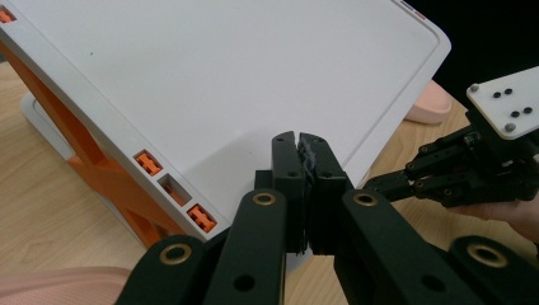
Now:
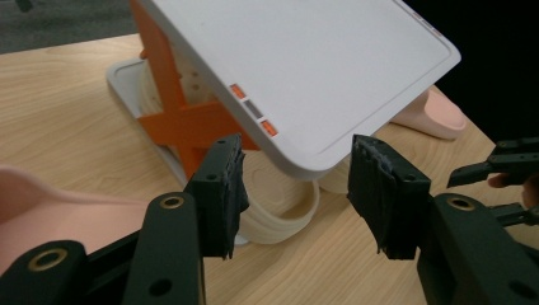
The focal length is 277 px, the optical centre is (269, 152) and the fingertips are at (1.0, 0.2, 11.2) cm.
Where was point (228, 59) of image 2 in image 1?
[134, 105]
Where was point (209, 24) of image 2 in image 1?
[102, 52]
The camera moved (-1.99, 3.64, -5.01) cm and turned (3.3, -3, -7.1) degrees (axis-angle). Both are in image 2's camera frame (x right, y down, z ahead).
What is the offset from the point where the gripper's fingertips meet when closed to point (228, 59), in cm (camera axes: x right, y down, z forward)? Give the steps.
In image 1: (134, 105)
Lens distortion: small
Corrected for the turn = (134, 105) rotated by (-3.3, 3, 7.1) degrees = (158, 107)
Disparity in x = 158 − 228 = -70 px
Pixels from centre = 158 − 269 = -111 px
Depth = (focal length × move right − pixels from centre × move ahead) ÷ disparity = (277 × (-1.99) − (-111) × (-5.01)) ÷ (-70) = (-551.23 − 556.11) ÷ (-70) = -1107.34 ÷ (-70) = 15.8 cm
Right of the camera = (x − centre x) × depth ÷ focal length = (228 − 269) × 15.8 ÷ 277 = -2.3 cm
Down from the camera = (y − centre y) × depth ÷ focal length = (59 − 152) × 15.8 ÷ 277 = -5.3 cm
From the fingertips = (right, down, depth) − fingertips = (-2.3, -5.3, 15.8) − (1.0, 0.2, 11.2) = (-3.3, -5.5, 4.6) cm
Between the fingers? no
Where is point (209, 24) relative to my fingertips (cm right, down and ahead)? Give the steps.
In image 1: (102, 52)
Lens distortion: small
Corrected for the turn = (102, 52) rotated by (-3.3, 3, 7.1) degrees = (136, 54)
Disparity in x = 136 − 209 = -73 px
Pixels from centre = 136 − 269 = -133 px
Depth = (focal length × move right − pixels from centre × move ahead) ÷ disparity = (277 × (-1.99) − (-133) × (-5.01)) ÷ (-73) = (-551.23 − 666.33) ÷ (-73) = -1217.56 ÷ (-73) = 16.7 cm
Right of the camera = (x − centre x) × depth ÷ focal length = (209 − 269) × 16.7 ÷ 277 = -3.6 cm
Down from the camera = (y − centre y) × depth ÷ focal length = (24 − 152) × 16.7 ÷ 277 = -7.7 cm
From the fingertips = (right, down, depth) − fingertips = (-3.6, -7.7, 16.7) − (1.0, 0.2, 11.2) = (-4.6, -7.9, 5.5) cm
Between the fingers? no
